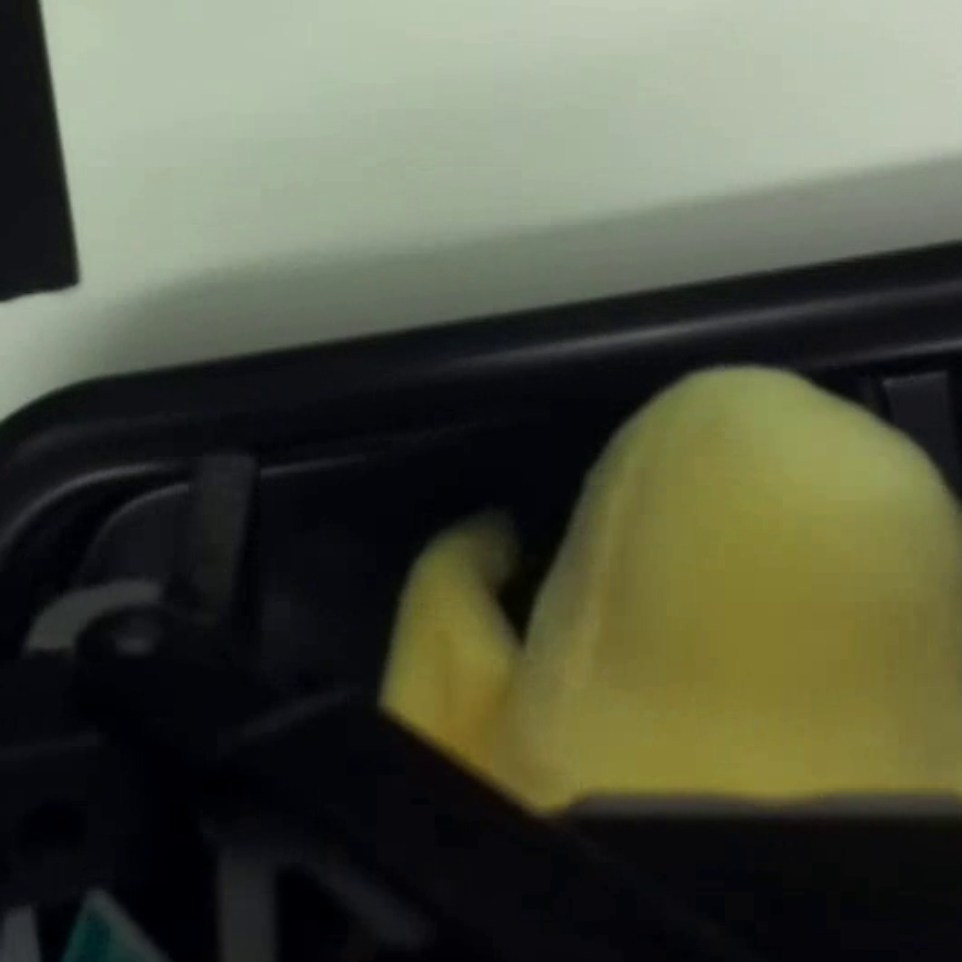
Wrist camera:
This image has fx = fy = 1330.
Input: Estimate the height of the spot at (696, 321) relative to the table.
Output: About 0.9 in.
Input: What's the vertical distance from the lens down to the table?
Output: About 8.2 in.
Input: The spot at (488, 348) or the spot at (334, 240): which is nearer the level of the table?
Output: The spot at (334, 240).
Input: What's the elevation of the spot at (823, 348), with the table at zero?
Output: About 0.8 in.
